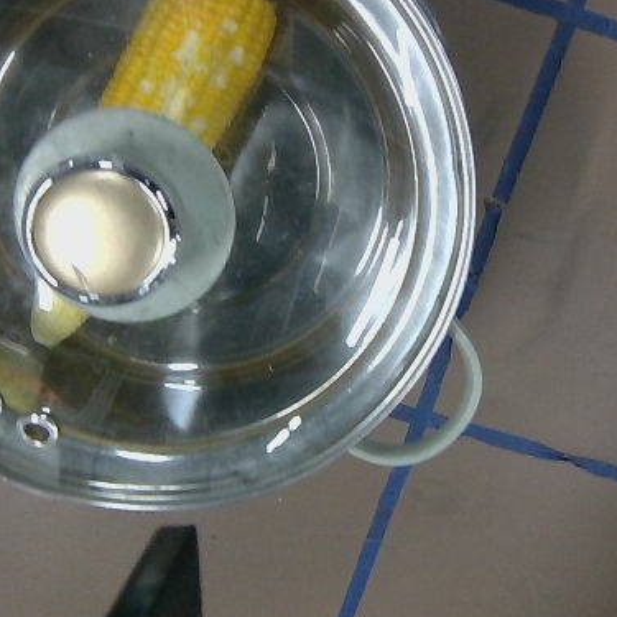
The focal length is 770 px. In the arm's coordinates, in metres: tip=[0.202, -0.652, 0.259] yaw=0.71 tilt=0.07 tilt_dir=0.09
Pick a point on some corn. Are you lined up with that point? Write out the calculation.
Corn: pixel (193, 60)
Going straight down, the gripper lands at: (381, 356)
Gap right in the picture ≈ -0.070 m
Gap up in the picture ≈ 0.116 m
Picture right, in the arm's axes = (cos(yaw), sin(yaw)) = (cos(0.71), sin(0.71)) = (0.758, 0.652)
Picture up, in the arm's axes = (-sin(yaw), cos(yaw)) = (-0.652, 0.758)
Move = gap right · picture right + gap up · picture up = -0.070 · (0.758, 0.652) + 0.116 · (-0.652, 0.758) = (-0.129, 0.042) m
New position = tip + move = (0.202, -0.652) + (-0.129, 0.042) = (0.073, -0.610) m
Distance to move = √((-0.129)² + 0.042²) = 0.136 m
Lined up (within 0.02 m)? 0.136 ≥ 0.02, so no
